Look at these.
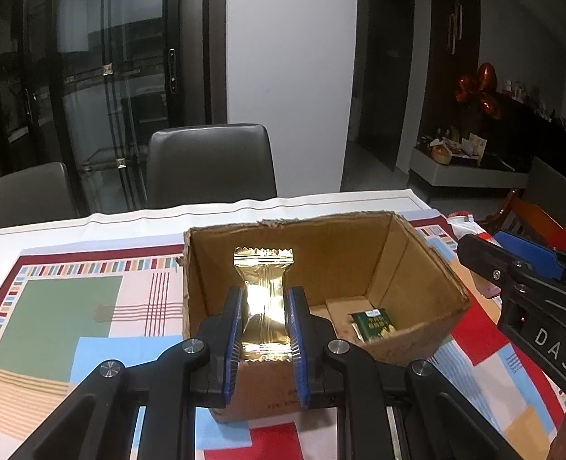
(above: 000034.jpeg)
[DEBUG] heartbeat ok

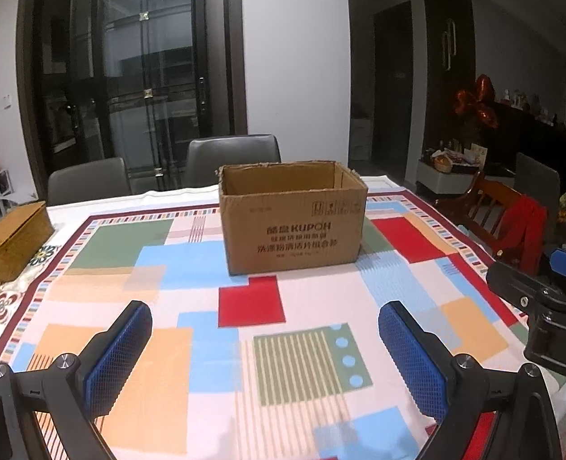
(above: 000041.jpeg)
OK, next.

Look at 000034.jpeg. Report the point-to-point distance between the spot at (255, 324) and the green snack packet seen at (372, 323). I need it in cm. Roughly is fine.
approximately 24 cm

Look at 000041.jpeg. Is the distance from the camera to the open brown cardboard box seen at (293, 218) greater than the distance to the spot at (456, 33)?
no

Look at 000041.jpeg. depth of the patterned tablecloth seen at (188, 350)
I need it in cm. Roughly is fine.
approximately 32 cm

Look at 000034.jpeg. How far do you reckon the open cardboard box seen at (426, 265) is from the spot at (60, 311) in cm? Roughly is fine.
approximately 50 cm

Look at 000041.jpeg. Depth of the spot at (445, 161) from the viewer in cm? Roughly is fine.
approximately 211 cm

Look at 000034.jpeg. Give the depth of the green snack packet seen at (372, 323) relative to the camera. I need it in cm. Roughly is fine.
approximately 31 cm

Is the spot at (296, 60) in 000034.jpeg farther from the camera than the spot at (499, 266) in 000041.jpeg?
yes

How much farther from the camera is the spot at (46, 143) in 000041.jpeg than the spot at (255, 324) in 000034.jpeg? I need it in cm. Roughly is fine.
128 cm

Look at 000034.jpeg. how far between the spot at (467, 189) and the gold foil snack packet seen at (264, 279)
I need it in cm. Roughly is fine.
approximately 282 cm

